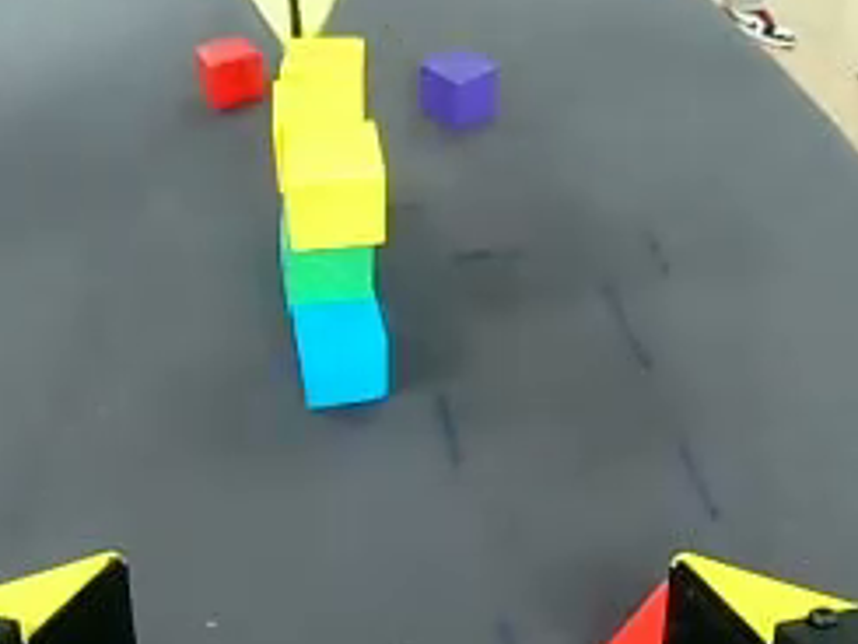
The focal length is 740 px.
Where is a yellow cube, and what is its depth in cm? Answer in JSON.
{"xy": [337, 173], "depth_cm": 21.8}
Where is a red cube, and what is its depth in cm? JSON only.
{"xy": [236, 78], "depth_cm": 39.7}
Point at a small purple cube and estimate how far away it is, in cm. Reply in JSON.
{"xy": [453, 78], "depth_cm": 37.6}
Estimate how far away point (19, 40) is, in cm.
49.4
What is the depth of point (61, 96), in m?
0.426
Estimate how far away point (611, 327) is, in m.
0.294
